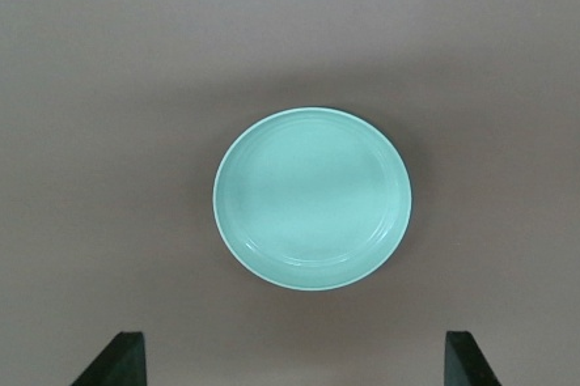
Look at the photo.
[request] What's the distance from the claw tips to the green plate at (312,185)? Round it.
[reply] 36 centimeters.
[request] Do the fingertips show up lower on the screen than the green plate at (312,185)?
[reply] Yes.
